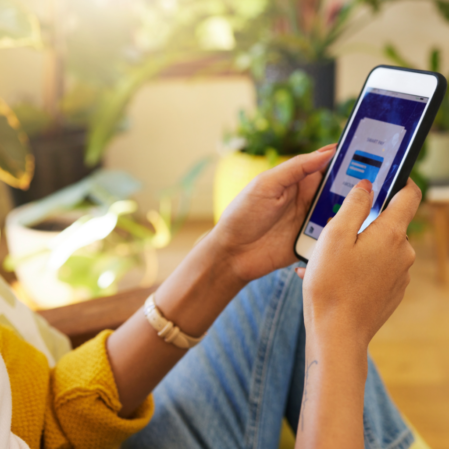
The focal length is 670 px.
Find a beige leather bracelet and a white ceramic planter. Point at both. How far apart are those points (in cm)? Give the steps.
Beige leather bracelet: pixel (168, 326), depth ≈ 49.1 cm
White ceramic planter: pixel (47, 275), depth ≈ 86.2 cm
Difference across the image ≈ 18.8 cm
Depth difference = 86.2 - 49.1 = 37.1 cm
Total distance = √(difference across the image² + depth difference²) = √(18.8² + 37.1²) = 41.6 cm
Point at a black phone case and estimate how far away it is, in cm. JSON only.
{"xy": [413, 146], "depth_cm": 44.9}
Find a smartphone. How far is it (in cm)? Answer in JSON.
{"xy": [376, 145], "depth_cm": 46.7}
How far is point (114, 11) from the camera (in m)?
1.049
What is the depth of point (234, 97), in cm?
122.0
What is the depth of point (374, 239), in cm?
41.7
